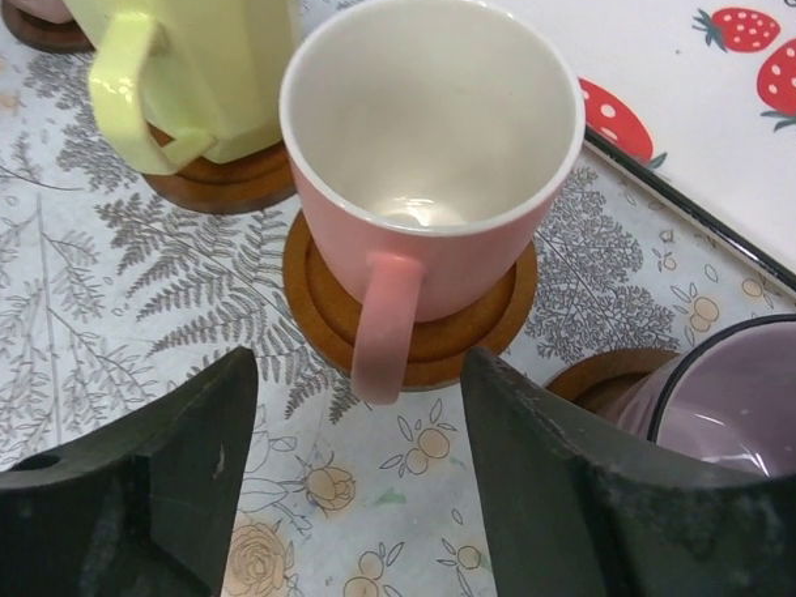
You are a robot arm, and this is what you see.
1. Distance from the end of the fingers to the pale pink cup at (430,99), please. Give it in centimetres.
9.9 centimeters
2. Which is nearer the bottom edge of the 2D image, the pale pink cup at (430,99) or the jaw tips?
the jaw tips
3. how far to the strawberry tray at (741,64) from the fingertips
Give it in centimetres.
27.7 centimeters
